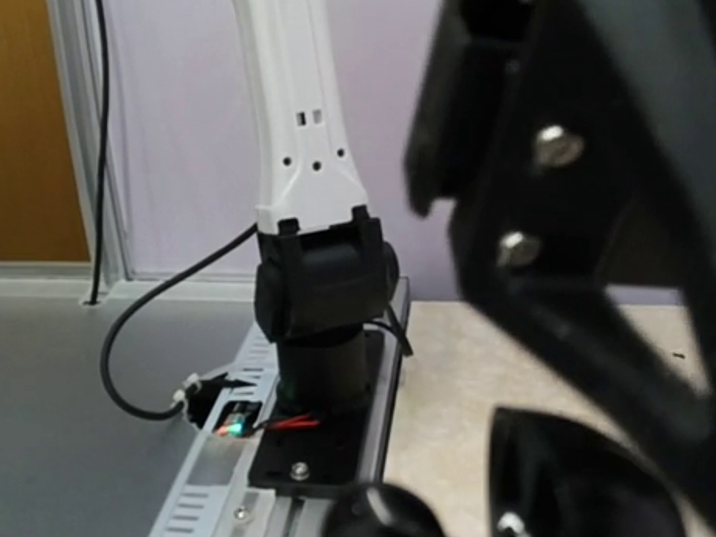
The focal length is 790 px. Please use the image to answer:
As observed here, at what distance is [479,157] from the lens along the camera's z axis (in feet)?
0.470

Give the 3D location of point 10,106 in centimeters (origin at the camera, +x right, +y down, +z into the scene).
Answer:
(-61.6, -29.0, 133.1)

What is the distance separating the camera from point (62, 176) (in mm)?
1373

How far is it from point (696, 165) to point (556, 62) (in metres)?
0.027

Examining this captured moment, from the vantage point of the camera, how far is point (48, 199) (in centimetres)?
140.1

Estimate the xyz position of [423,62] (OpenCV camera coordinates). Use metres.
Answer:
(0.056, -0.178, 0.675)

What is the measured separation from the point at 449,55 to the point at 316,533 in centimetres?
37.8

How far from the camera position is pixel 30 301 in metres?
0.755

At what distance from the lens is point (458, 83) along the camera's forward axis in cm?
13.2

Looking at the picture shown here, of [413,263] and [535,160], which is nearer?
[535,160]

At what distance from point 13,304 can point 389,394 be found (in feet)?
1.335

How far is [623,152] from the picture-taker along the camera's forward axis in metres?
0.102

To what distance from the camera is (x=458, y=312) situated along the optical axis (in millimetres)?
697

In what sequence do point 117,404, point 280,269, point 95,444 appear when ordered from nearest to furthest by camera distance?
point 280,269, point 95,444, point 117,404

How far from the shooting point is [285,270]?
18.74 inches

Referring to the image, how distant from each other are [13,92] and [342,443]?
3.559ft

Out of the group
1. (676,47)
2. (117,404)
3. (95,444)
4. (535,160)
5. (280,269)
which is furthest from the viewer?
(117,404)

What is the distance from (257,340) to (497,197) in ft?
1.823

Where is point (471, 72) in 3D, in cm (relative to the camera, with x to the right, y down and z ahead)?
(1.9, -3.3, 13.1)

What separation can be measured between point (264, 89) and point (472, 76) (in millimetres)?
348

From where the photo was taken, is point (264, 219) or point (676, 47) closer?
point (676, 47)

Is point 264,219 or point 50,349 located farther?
point 50,349

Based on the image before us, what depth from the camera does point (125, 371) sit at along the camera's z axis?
0.632 meters
